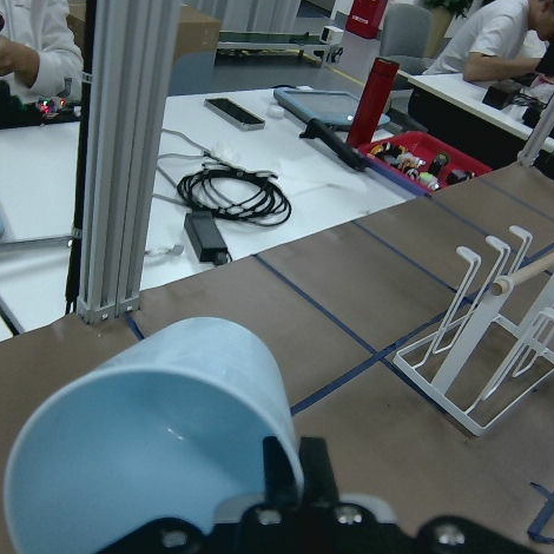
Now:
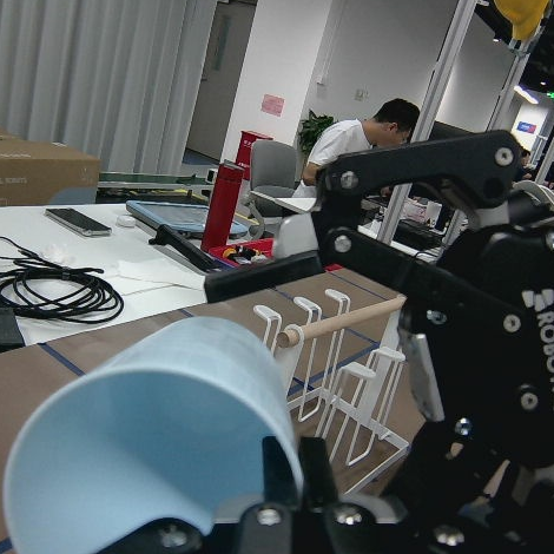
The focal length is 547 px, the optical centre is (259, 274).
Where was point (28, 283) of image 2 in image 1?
[215, 186]
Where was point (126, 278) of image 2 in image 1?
[288, 178]
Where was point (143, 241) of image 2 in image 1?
[294, 134]
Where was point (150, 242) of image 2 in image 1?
[300, 135]
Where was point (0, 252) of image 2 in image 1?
[181, 150]
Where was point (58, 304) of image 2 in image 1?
[241, 208]
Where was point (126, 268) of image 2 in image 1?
[286, 167]
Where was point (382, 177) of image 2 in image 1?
moved
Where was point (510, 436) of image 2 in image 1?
moved
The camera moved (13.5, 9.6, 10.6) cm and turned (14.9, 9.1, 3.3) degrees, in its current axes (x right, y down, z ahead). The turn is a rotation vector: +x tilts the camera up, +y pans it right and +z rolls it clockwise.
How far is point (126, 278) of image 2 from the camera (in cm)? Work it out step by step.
Same point in image 1: (288, 178)
Lens distortion: small
Without the rotation = (288, 178) rotated by (-14.9, -9.1, -3.3) degrees = (199, 322)
Shift in x = 199 - 126 = 73 px
Pixels from centre = 199 - 259 = -60 px
Depth = (focal length * move right - pixels from centre * move ahead) / shift = (547 * 13.5 - (-60) * 10.6) / 73 = (7384.5 - (-636)) / 73 = 8020.5 / 73 = 109.9 cm
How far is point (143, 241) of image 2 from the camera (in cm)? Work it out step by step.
Same point in image 1: (294, 134)
Lens distortion: small
Without the rotation = (294, 134) rotated by (-14.9, -9.1, -3.3) degrees = (203, 280)
Shift in x = 203 - 143 = 60 px
Pixels from centre = 203 - 259 = -56 px
Depth = (focal length * move right - pixels from centre * move ahead) / shift = (547 * 13.5 - (-56) * 10.6) / 60 = (7384.5 - (-593.6)) / 60 = 7978.1 / 60 = 133.0 cm
